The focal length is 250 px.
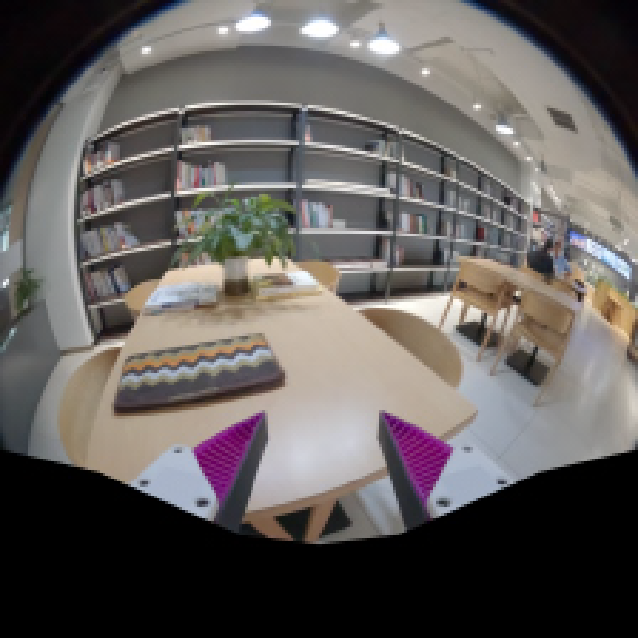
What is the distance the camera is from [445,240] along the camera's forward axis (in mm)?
3168

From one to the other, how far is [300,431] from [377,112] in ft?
10.05

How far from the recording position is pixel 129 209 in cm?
161.0

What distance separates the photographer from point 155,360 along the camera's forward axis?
1.460 ft

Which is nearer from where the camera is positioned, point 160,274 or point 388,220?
point 160,274

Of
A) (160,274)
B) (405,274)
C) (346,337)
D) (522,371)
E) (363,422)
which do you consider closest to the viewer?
(363,422)

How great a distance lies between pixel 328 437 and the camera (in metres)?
0.34

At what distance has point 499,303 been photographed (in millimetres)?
1613

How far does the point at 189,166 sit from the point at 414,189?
2359mm

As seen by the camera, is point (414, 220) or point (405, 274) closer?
point (414, 220)

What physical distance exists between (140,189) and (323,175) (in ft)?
5.88

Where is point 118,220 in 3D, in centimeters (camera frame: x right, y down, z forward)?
(-189.3, -91.6, 159.7)

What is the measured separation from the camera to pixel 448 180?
256.8cm

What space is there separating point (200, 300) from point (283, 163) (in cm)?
191.3

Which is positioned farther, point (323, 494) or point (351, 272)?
point (351, 272)

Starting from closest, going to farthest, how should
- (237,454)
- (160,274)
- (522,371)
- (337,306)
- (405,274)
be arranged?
1. (237,454)
2. (337,306)
3. (522,371)
4. (160,274)
5. (405,274)

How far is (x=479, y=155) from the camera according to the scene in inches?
106.88

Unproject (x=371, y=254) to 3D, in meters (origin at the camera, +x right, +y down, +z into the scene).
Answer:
(0.621, -0.755, 2.866)

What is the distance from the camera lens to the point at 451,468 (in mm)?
80

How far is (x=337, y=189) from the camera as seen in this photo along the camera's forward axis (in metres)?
2.10

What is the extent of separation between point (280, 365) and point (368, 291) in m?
2.71

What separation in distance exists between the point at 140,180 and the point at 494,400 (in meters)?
3.37

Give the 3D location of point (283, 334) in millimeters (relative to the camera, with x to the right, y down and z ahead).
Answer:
(-89, 40, 607)
